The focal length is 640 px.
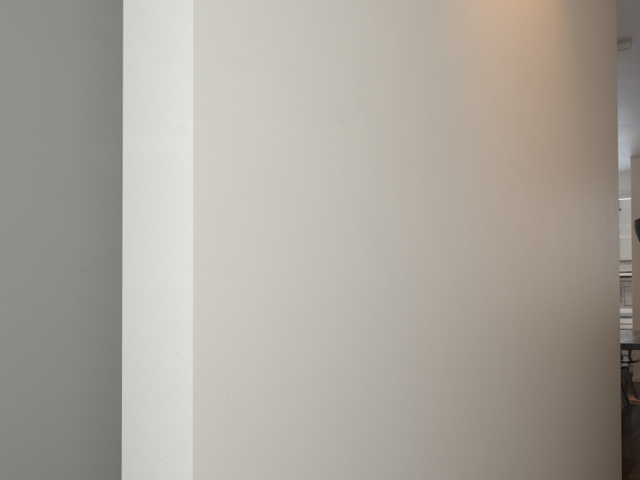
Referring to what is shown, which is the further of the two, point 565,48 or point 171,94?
point 565,48

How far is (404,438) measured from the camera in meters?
1.24

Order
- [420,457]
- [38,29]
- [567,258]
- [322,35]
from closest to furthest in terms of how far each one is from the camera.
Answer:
[322,35] < [420,457] < [38,29] < [567,258]

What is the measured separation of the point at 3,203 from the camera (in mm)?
1640

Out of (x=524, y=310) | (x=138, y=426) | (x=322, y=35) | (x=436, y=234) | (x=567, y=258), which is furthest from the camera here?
(x=567, y=258)

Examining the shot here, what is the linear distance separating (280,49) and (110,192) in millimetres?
1114

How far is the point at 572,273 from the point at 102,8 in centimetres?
189

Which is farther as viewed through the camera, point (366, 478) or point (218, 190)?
point (366, 478)

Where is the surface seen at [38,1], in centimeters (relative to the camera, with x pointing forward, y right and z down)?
(177, -76, -64)

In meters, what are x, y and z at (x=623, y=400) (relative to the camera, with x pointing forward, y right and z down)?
(5.93, 2.86, 1.51)

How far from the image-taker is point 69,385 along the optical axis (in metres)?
1.75

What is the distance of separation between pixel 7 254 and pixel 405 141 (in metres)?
1.06

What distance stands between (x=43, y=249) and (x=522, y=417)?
1.45m

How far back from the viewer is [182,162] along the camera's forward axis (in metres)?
0.82

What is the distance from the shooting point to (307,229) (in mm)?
1004

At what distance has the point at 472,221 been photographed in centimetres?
160

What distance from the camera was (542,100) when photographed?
220 cm

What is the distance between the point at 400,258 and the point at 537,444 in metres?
1.10

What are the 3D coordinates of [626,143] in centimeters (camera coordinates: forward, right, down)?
(739, 348, -109)

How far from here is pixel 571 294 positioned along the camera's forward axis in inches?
96.7

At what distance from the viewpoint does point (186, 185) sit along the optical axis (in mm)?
808

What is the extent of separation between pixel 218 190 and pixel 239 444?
1.11 feet

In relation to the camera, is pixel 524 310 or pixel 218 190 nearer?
pixel 218 190
